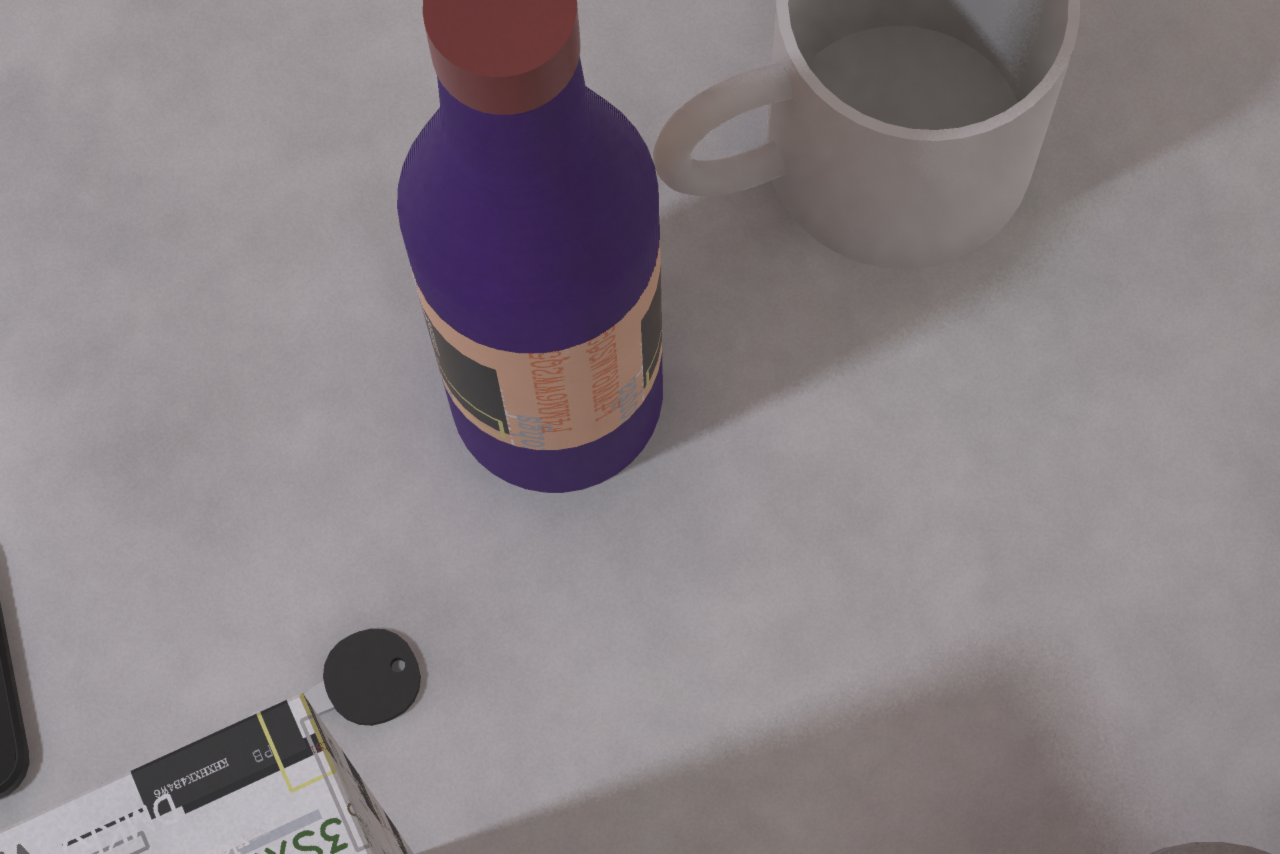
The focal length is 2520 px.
camera to pixel 951,56 distance pls
(A) 73.2cm
(B) 132.3cm
Answer: (A)
nearer the camera? pixel 970,80 or pixel 517,395
(A) pixel 517,395
(B) pixel 970,80
Answer: (A)
How far back from the lens is the bottle seen at 534,248?
(A) 54.7cm
(B) 27.5cm
Answer: (A)
Please report the distance between the lens and the key seen at 367,678.
(A) 67.9cm
(B) 45.1cm
(C) 29.9cm
Answer: (A)
